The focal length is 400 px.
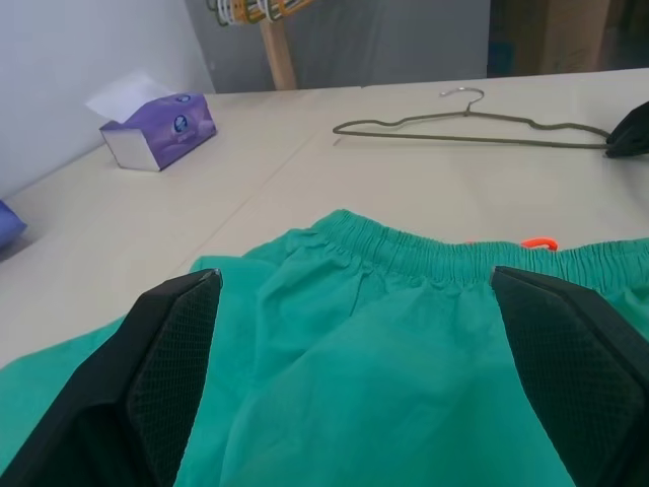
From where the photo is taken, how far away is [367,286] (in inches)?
9.67

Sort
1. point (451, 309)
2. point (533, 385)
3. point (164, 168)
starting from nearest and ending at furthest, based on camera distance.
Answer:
1. point (533, 385)
2. point (451, 309)
3. point (164, 168)

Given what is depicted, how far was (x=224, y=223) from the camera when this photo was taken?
1.247 feet

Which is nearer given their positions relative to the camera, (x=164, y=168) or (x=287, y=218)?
(x=287, y=218)

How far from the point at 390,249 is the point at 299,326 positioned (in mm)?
78

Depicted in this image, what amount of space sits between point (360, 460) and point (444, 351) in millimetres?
65

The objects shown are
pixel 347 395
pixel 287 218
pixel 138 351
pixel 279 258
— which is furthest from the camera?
pixel 287 218

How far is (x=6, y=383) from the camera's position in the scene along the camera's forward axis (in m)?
0.25

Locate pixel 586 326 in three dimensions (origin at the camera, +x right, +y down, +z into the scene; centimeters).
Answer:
(4.6, 1.5, 6.9)

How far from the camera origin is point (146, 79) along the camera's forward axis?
22.77 inches

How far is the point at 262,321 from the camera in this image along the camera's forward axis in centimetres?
22.7

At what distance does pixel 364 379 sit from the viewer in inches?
6.60

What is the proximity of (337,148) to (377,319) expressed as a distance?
296mm

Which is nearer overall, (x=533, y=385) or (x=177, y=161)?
(x=533, y=385)

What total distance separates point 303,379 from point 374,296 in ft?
0.25

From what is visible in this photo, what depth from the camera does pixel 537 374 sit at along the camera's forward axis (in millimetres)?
83

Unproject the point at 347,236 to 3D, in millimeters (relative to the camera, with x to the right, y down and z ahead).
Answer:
(15, -4, 275)

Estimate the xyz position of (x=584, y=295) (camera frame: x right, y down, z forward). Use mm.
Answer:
(50, 10, 76)

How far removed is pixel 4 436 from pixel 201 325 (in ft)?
0.70

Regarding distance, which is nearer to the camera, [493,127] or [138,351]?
[138,351]

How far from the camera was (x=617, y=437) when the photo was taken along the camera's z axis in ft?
0.20

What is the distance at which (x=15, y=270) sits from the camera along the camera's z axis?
15.39 inches

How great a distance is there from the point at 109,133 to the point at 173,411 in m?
0.56
